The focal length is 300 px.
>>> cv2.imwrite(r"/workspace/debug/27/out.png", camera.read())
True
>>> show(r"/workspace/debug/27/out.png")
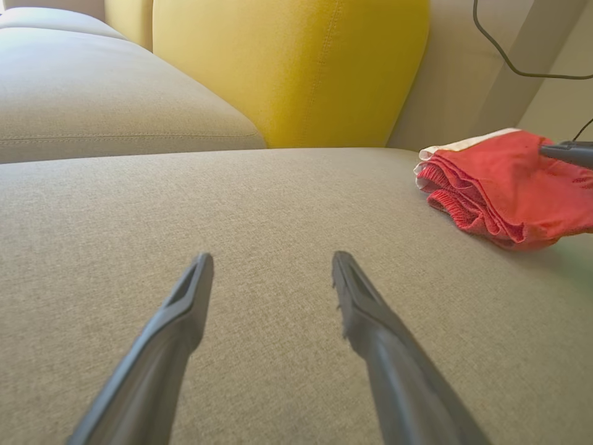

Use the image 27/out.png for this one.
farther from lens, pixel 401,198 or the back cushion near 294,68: The back cushion near 294,68
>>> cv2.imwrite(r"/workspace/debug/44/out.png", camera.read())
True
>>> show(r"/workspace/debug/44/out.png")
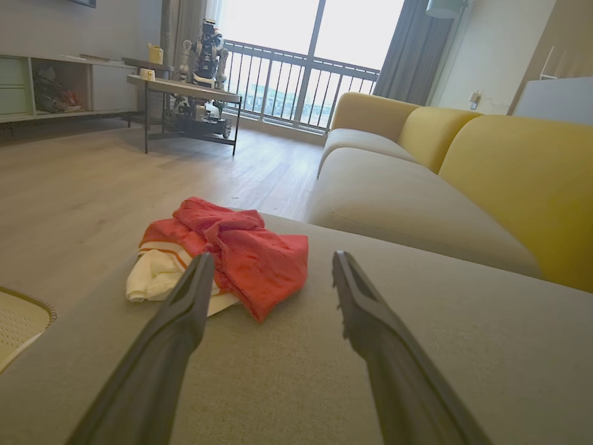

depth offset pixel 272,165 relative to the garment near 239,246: 2167 millimetres
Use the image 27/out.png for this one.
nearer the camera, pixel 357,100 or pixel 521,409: Pixel 521,409
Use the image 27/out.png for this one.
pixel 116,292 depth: 162 millimetres
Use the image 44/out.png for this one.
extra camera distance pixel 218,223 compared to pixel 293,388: 59 millimetres
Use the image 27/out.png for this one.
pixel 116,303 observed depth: 156 millimetres
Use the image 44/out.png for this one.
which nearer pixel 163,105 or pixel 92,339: Pixel 92,339
